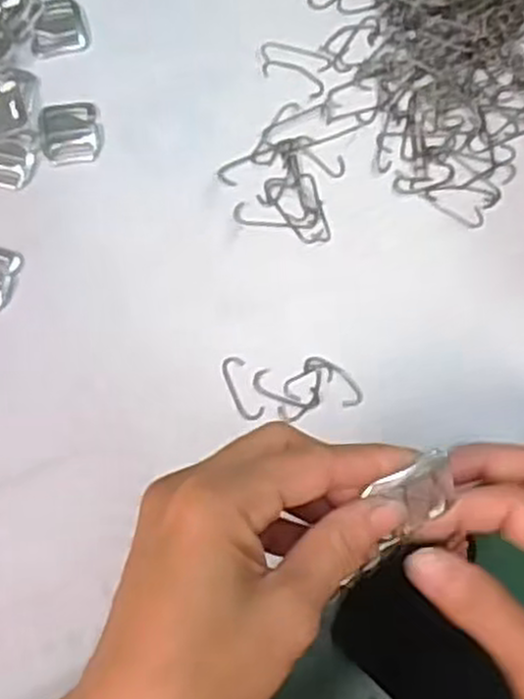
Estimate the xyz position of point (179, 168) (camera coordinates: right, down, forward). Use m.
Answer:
(-0.045, -0.094, 0.427)

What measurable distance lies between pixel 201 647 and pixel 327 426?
18.6 centimetres

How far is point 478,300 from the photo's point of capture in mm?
409

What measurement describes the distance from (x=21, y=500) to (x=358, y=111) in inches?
10.68

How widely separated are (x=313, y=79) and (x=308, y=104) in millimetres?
16

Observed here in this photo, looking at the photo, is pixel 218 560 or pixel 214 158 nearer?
pixel 218 560

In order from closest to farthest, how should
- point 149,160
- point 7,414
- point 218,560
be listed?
point 218,560
point 7,414
point 149,160

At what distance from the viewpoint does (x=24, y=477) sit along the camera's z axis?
37.4 centimetres

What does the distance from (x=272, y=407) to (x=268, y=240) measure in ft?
0.296

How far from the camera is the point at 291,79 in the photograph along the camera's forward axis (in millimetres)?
451

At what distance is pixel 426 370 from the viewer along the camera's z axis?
1.294 feet

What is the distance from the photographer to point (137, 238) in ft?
1.355

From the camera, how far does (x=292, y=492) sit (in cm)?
23.4

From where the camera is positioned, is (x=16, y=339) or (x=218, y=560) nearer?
(x=218, y=560)

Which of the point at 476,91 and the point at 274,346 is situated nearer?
the point at 274,346

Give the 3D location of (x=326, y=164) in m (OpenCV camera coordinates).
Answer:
(0.033, -0.096, 0.431)

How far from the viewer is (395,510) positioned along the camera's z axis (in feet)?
0.833

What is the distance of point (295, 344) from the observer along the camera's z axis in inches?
15.53

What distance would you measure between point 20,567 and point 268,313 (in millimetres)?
173

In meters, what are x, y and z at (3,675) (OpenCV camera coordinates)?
(-0.118, 0.149, 0.338)

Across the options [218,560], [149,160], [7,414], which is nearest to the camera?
[218,560]

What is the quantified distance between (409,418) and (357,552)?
0.149m

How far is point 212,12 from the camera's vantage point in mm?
464
